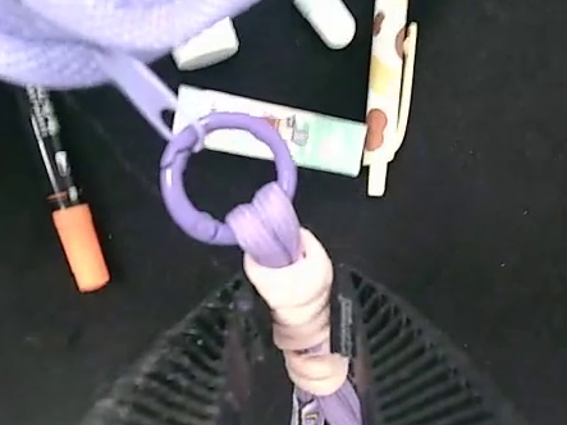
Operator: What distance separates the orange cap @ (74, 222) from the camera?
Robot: 7.0 in.
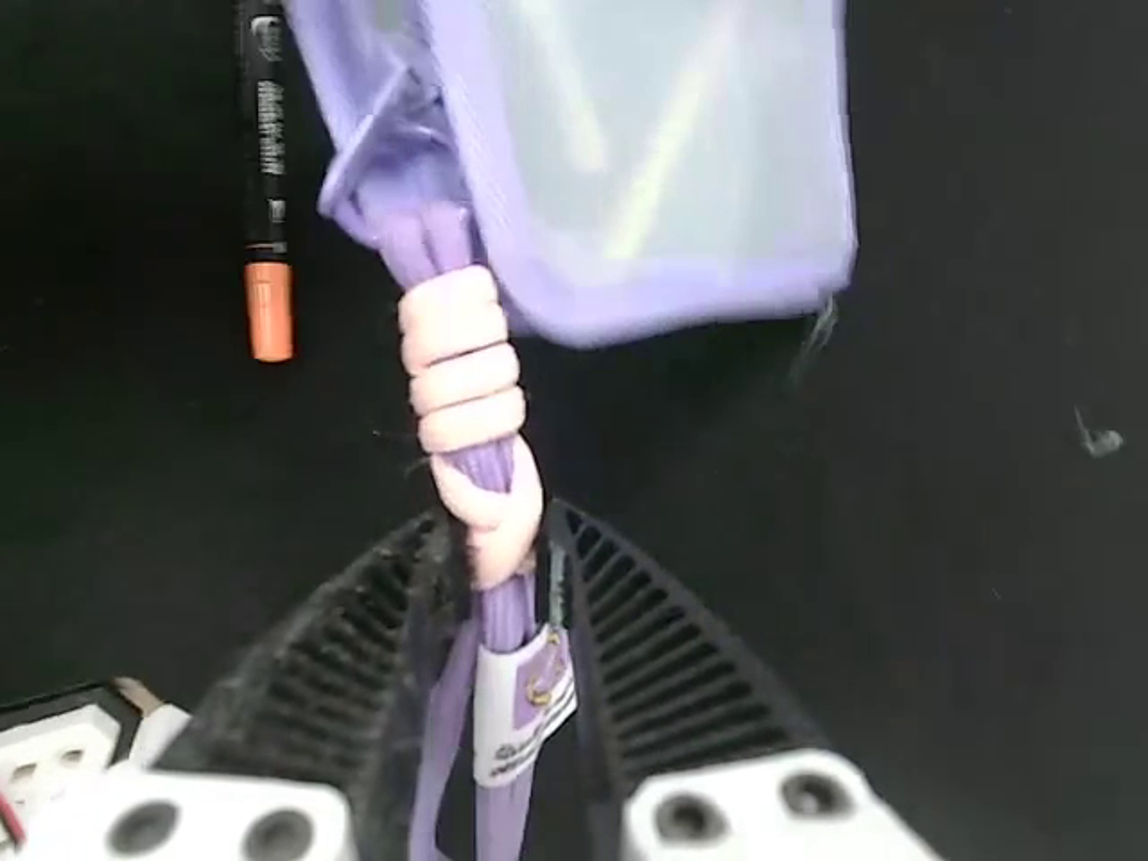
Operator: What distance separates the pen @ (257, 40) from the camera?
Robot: 8.5 in.
